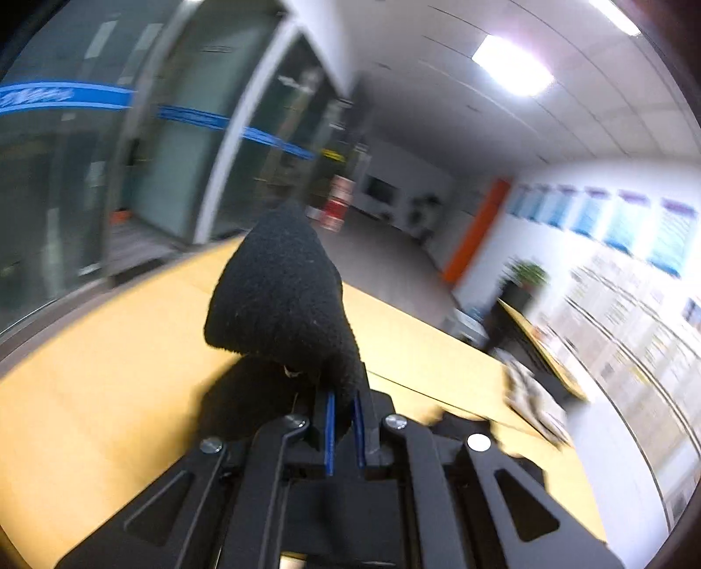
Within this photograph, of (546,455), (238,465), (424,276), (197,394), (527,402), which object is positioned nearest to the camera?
(238,465)

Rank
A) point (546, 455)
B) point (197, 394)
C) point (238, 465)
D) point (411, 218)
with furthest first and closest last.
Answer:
point (411, 218)
point (546, 455)
point (197, 394)
point (238, 465)

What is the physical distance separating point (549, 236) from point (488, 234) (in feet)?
5.538

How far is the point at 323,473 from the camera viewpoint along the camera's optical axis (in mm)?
64

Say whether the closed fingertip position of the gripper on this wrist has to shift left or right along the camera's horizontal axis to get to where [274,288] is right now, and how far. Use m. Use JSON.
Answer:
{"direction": "left", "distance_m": 0.025}

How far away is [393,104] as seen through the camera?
3.852 meters

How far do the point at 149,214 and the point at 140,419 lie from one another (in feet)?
8.052

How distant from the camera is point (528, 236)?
111.54 inches

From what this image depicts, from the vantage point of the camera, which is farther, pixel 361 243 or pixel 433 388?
pixel 361 243

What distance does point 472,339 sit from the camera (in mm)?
2065

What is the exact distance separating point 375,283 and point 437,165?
14.842 ft

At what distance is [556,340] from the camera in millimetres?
1687

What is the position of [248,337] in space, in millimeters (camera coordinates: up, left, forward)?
(-15, 37, 103)

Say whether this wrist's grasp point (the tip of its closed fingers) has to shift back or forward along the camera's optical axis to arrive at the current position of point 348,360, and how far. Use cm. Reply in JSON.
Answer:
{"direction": "back", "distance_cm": 2.8}

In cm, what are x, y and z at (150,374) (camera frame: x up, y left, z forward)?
(-11.1, 27.9, 31.1)

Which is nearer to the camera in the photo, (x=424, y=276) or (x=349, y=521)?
(x=349, y=521)

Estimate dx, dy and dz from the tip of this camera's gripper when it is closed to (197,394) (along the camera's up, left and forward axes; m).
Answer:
(-0.102, 0.206, 0.202)

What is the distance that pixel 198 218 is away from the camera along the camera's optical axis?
6.417ft

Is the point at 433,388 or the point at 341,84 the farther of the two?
the point at 341,84

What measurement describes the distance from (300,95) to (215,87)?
3.681 feet

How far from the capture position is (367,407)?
0.089 metres

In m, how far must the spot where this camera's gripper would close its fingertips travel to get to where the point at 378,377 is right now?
0.450

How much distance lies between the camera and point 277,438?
2.71 inches

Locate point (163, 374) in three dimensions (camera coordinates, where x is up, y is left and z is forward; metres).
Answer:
(-0.111, 0.264, 0.326)

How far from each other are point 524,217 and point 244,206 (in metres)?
3.724

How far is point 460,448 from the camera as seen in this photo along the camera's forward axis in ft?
0.222

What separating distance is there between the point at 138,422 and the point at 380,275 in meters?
3.460
